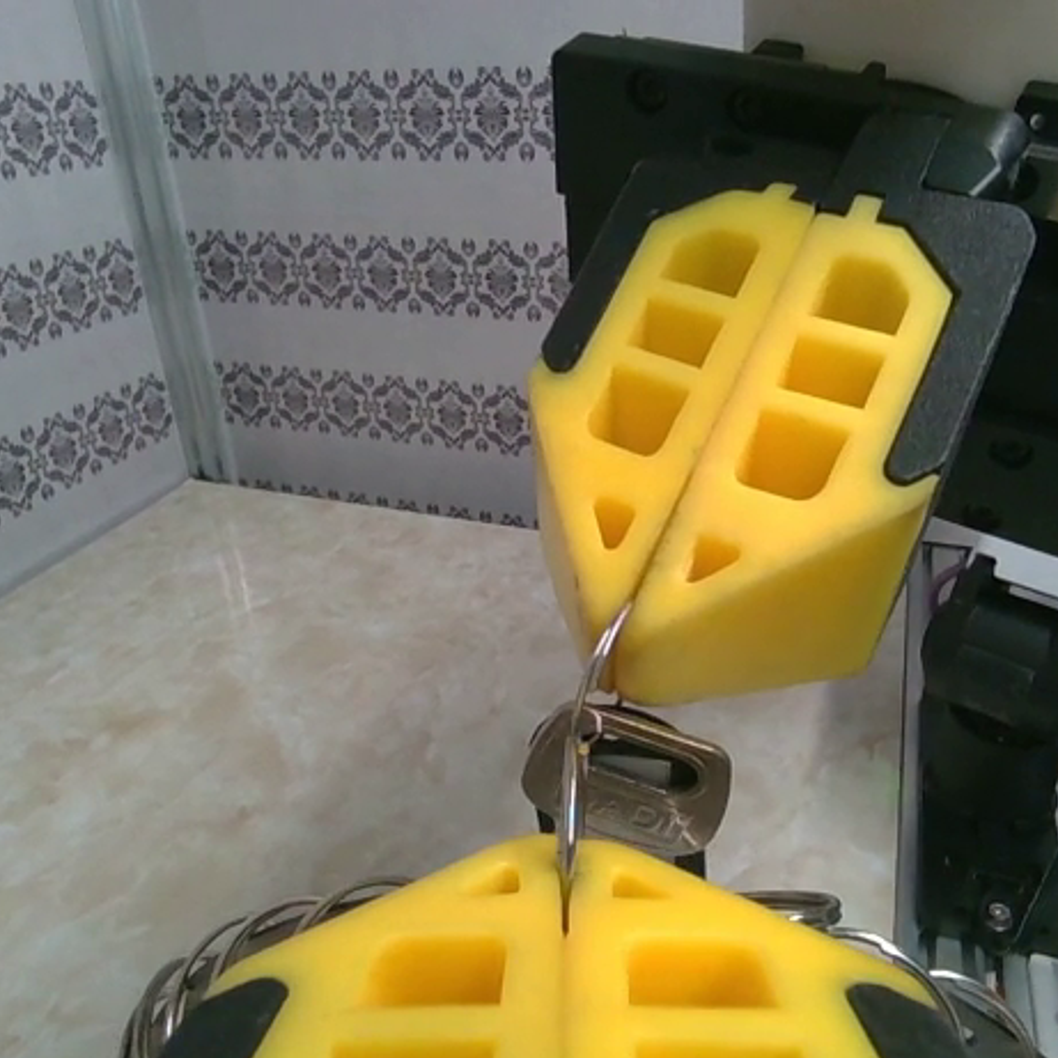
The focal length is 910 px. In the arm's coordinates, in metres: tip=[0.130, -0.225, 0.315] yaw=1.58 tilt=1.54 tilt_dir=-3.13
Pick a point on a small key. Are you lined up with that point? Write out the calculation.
Small key: pixel (643, 792)
Going straight down, the gripper lands: below the picture
Gap right in the picture: about 0.009 m
Gap up in the picture: about 0.017 m
Picture right, in the arm's axes = (cos(yaw), sin(yaw)) = (cos(1.58), sin(1.58)) = (-0.009, 1.000)
Picture up, in the arm's axes = (-sin(yaw), cos(yaw)) = (-1.000, -0.009)
Move = gap right * picture right + gap up * picture up = 0.009 * (-0.009, 1.000) + 0.017 * (-1.000, -0.009) = (-0.017, 0.009) m
New position = tip + move = (0.130, -0.225) + (-0.017, 0.009) = (0.113, -0.216) m
Distance to move = sqrt((-0.017)^2 + 0.009^2) = 0.019 m
Lined up (within 0.02 m)? 0.019 < 0.02, so yes
